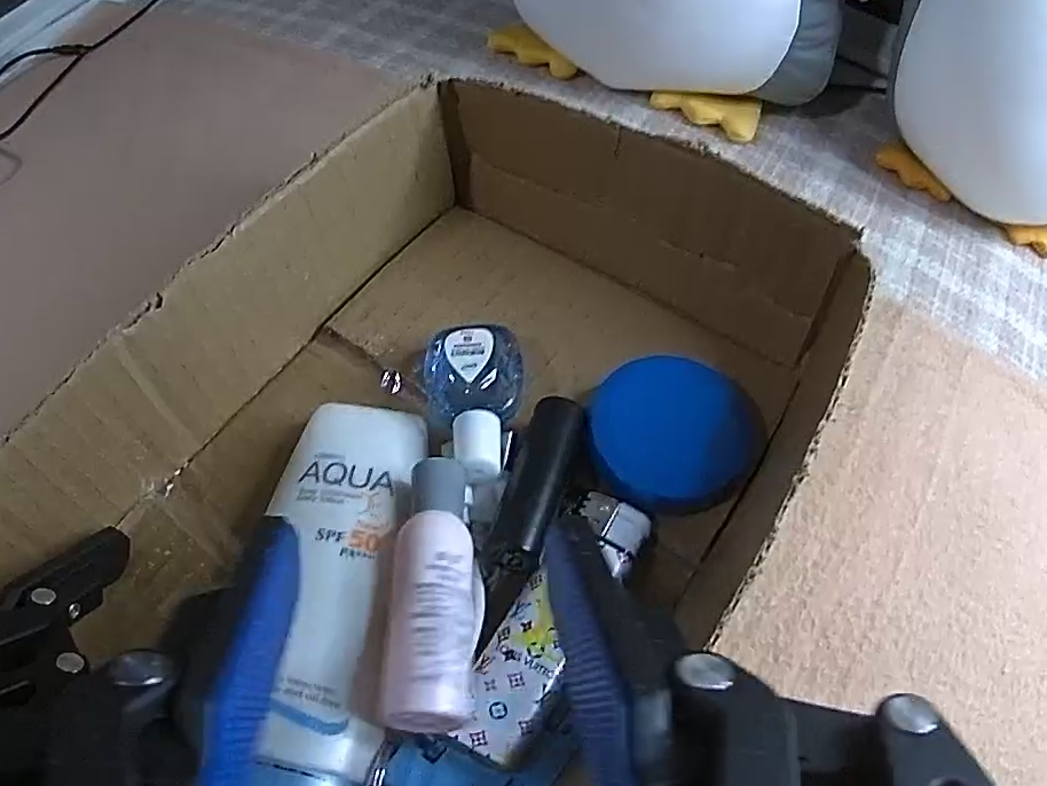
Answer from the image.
<question>In this picture, how far from the camera is the pink bottle?</question>
<answer>0.158 m</answer>
<question>gripper aperture needed for the pink bottle?</question>
<answer>0.022 m</answer>
